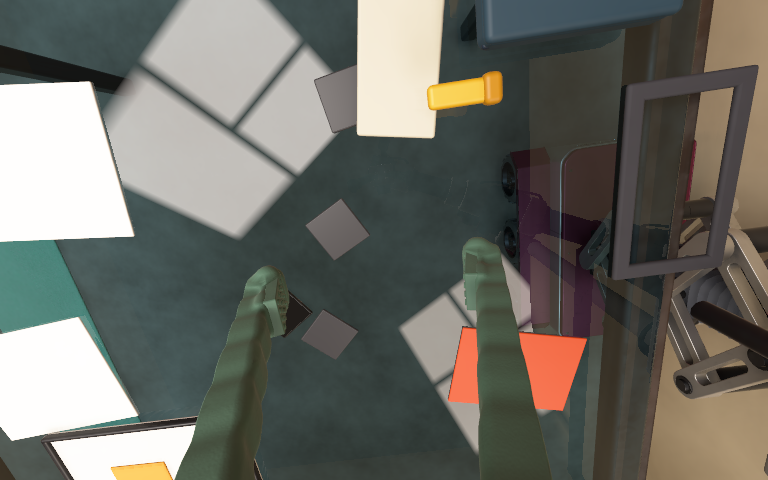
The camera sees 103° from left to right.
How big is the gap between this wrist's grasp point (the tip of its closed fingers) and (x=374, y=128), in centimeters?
22.7

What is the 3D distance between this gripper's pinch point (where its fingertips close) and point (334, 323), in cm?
28.4

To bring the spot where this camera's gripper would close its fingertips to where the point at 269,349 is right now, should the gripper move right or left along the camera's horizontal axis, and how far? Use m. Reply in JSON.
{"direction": "left", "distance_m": 0.039}

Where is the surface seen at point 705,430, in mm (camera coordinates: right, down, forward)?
(1146, 679, 1099)

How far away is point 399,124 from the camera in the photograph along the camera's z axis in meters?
0.348

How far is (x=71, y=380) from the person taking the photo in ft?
1.503

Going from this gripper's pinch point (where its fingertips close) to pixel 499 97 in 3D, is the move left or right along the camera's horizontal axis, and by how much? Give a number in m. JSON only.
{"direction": "right", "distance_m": 0.112}

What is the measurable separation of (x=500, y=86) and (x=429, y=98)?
0.212ft

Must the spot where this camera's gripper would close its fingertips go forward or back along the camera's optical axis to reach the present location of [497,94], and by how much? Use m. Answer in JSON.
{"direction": "forward", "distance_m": 0.110}

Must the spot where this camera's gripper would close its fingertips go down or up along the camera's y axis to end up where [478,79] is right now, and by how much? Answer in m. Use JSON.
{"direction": "up", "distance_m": 0.165}

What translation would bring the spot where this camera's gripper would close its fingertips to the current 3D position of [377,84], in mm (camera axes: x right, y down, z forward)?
(-2, -187, 163)

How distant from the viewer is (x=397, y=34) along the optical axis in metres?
0.323

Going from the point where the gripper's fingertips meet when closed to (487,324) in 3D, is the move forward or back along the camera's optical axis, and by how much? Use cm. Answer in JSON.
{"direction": "back", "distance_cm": 7.6}

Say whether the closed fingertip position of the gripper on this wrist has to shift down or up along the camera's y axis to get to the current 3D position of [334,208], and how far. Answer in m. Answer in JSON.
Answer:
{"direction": "up", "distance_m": 0.057}

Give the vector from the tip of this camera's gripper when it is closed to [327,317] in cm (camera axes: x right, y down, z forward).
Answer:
(-7.3, 9.0, 25.5)

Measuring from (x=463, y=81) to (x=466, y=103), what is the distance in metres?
0.019

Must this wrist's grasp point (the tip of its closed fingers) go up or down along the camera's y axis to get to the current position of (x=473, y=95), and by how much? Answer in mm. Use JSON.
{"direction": "up", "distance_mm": 152}

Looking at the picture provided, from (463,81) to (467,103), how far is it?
0.019 meters

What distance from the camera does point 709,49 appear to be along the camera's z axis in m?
0.916

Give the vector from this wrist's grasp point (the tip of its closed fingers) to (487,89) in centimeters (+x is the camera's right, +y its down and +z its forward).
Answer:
(10.0, -15.5, 11.0)
